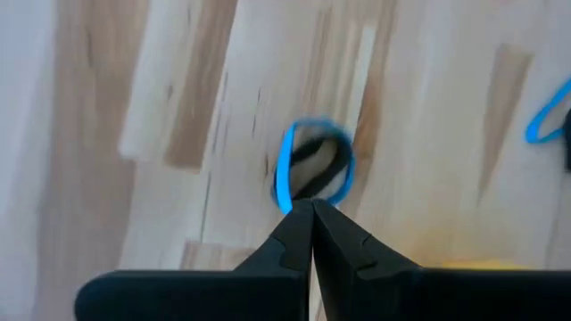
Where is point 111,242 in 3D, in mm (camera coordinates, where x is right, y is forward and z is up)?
(-95, 154, -43)

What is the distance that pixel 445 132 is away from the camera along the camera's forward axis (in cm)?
19.6

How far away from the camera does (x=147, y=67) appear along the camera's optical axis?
0.155 meters

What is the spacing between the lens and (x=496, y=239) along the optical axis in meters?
0.209

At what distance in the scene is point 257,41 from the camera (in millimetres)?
167

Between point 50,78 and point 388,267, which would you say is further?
point 50,78

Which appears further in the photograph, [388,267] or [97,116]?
[97,116]

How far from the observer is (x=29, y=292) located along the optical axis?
146 millimetres

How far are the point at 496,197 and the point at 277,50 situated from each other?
18.6 cm

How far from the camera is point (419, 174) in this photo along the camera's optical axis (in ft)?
0.634

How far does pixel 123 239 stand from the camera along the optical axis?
0.155 meters

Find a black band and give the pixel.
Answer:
(314, 165)

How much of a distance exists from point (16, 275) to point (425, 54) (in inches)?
10.49

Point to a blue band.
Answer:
(287, 165)

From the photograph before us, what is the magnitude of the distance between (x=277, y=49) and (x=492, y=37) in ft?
0.510

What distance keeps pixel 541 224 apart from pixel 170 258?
0.264 metres

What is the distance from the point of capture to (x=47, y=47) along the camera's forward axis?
0.473 feet

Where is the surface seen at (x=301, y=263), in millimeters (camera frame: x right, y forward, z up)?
(3, 59, -21)

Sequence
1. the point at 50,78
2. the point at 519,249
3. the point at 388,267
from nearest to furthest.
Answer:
the point at 388,267 → the point at 50,78 → the point at 519,249
